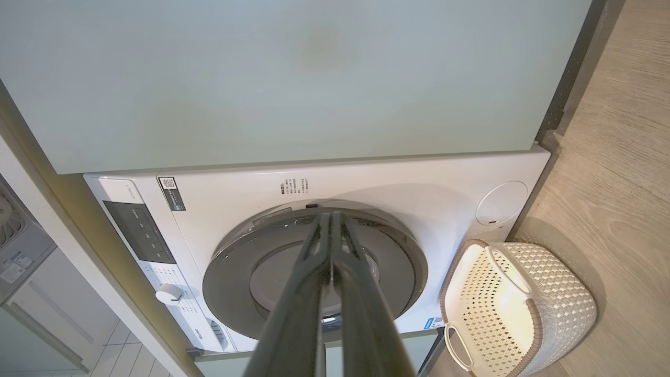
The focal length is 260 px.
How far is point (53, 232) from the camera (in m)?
0.392
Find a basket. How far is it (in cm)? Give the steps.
Pixel: (515, 322)
Edges: (442, 308), (595, 308)
Size in the image = 595 - 442 = 153 px
Actual size ≈ 31.5 cm
Depth = focal length * actual size / size in the image = 260 * 31.5 / 153 = 53.5 cm
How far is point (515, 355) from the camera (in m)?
0.558
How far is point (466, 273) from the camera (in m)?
0.604
